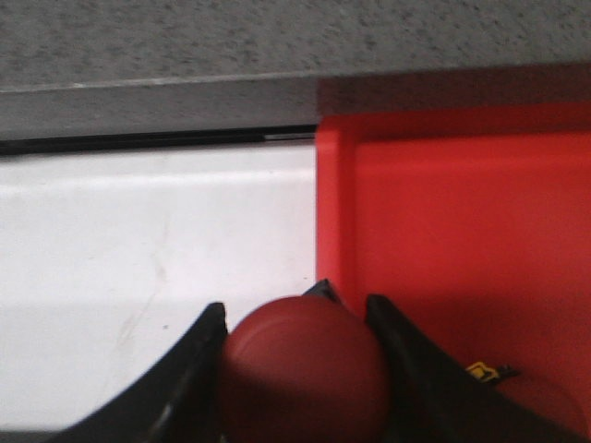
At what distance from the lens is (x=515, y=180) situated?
0.285 metres

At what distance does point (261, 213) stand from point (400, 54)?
0.132 m

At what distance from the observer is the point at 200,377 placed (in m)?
0.086

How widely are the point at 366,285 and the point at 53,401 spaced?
0.196m

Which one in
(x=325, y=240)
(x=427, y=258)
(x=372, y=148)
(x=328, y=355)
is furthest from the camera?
(x=372, y=148)

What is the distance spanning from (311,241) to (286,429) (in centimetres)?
20.4

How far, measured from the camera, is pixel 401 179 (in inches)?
11.45

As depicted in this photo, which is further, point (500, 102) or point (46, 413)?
point (46, 413)

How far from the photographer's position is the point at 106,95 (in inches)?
9.05

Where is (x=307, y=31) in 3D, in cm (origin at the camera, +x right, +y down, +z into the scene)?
(0.7, -8.6, 21.9)

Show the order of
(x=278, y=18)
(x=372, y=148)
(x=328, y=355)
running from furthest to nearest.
(x=372, y=148) → (x=278, y=18) → (x=328, y=355)

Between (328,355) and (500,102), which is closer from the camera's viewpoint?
(328,355)

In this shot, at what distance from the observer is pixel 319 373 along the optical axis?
0.276ft

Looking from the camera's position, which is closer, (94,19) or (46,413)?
(94,19)

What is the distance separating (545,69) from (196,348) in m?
0.197

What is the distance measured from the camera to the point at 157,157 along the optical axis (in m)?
0.315

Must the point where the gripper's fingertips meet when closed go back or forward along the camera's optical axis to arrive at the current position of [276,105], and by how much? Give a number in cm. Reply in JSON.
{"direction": "forward", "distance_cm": 12.3}

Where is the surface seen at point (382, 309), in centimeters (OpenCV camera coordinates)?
(2.1, 2.3, 10.6)

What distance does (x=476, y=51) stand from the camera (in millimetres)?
205

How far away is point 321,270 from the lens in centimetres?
25.0

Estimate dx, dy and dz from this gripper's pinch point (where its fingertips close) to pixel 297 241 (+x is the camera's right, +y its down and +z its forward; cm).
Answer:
(0.0, -1.3, 16.9)

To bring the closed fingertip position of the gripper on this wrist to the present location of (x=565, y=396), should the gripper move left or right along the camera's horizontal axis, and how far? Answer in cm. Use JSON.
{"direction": "right", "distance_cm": 10.3}

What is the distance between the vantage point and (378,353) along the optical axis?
0.302 feet

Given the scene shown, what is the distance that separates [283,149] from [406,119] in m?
0.084

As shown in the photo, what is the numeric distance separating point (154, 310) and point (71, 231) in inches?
3.21

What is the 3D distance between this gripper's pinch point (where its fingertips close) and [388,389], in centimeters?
3.1

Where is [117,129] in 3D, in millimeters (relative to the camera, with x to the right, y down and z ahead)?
(-112, -52, 293)
